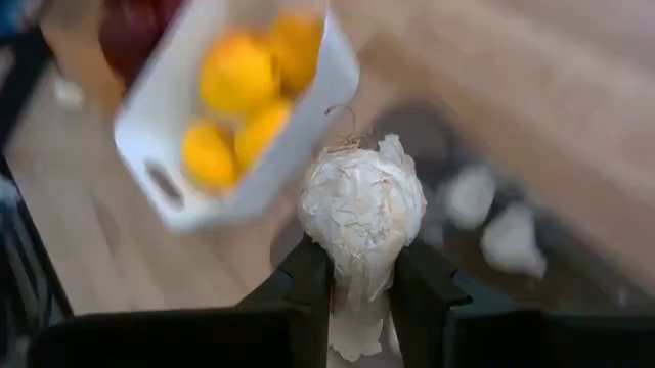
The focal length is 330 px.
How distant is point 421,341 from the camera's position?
0.073 m

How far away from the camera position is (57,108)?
0.510 meters

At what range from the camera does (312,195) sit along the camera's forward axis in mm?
95

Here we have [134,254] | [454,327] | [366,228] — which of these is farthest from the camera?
[134,254]

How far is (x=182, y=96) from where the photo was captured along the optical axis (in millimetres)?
316

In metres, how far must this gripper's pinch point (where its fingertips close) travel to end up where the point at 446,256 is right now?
0.153

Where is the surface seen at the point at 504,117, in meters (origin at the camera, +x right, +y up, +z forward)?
(0.120, 0.049, 0.236)

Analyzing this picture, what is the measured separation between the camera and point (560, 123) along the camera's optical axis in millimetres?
221

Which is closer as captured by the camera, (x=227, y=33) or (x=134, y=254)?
(x=227, y=33)

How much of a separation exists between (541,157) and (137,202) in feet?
1.369

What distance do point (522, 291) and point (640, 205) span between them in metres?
0.086

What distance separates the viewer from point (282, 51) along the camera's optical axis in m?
0.255

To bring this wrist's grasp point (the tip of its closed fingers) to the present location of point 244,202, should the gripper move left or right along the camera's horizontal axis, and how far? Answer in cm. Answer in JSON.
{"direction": "left", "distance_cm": 8.6}

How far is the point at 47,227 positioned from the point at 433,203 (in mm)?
546

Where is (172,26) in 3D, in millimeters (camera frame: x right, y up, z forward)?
(-158, 154, 319)

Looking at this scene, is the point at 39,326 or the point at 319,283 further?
the point at 39,326

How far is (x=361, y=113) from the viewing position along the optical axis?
0.932ft

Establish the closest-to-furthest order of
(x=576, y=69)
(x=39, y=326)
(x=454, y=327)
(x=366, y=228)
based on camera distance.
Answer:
(x=454, y=327), (x=366, y=228), (x=576, y=69), (x=39, y=326)

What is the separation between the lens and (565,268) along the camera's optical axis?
0.210m

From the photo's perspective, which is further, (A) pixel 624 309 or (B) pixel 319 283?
(A) pixel 624 309

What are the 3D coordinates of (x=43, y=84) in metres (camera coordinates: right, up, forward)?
(-0.479, 0.165, 0.540)

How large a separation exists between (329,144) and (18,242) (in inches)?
20.95

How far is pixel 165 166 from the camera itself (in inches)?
12.33

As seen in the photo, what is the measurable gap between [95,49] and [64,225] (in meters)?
0.250

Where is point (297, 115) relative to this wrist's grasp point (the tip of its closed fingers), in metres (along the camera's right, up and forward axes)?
(-0.039, 0.070, 0.135)

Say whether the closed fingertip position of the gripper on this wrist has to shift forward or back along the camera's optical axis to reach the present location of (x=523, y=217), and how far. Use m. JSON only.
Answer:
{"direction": "forward", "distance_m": 0.113}

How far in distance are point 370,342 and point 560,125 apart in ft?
0.664
